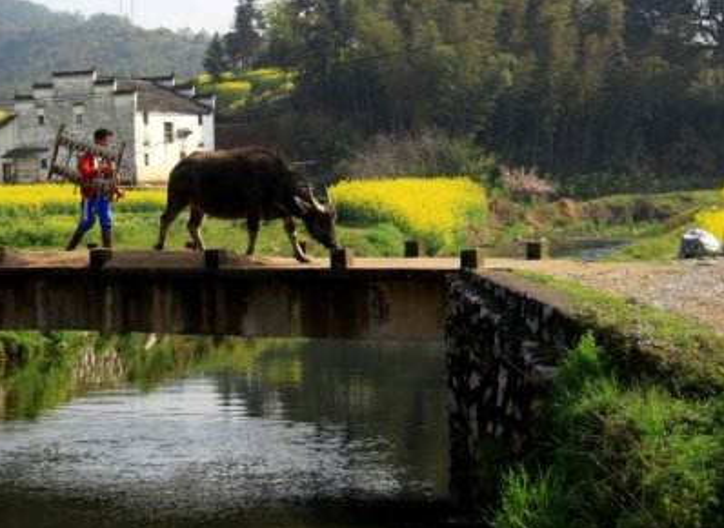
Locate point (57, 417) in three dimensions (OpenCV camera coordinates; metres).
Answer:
(-4.61, 2.33, 21.22)

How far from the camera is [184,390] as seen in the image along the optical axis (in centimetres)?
2397

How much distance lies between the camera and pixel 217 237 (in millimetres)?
31694

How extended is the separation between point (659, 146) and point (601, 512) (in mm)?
69934

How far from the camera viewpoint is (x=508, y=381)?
1270cm

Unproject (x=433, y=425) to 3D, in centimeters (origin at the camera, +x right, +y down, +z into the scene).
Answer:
(105, 236, 2013)

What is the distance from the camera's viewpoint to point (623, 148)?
249 ft

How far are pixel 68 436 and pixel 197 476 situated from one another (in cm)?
354

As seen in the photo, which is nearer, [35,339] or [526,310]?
[526,310]

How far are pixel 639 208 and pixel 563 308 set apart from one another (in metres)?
52.0

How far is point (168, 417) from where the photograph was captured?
69.1ft

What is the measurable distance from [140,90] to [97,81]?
2.91 m

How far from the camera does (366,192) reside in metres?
45.1

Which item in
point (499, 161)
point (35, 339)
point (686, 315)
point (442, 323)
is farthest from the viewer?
point (499, 161)

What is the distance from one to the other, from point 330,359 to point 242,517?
40.4ft

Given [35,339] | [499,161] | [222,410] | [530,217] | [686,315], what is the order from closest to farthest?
[686,315]
[222,410]
[35,339]
[530,217]
[499,161]

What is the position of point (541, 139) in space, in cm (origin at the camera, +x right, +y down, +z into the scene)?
(994, -692, 7602)

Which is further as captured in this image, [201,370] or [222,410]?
[201,370]

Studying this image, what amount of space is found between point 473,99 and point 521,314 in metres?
60.6

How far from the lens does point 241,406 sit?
72.0ft

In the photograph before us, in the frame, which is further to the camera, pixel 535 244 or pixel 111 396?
pixel 111 396

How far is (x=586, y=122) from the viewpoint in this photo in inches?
3026

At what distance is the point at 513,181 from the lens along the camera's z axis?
65298 mm
